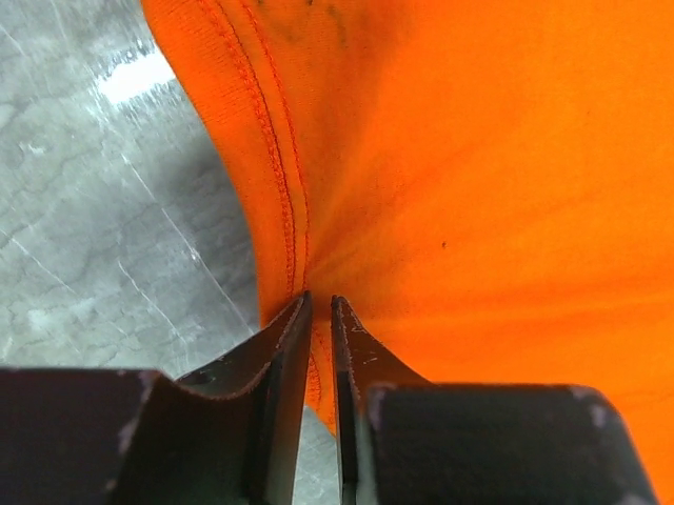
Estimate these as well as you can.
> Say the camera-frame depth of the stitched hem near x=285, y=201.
13cm
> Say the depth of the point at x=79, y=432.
3cm
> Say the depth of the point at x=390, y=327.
16cm
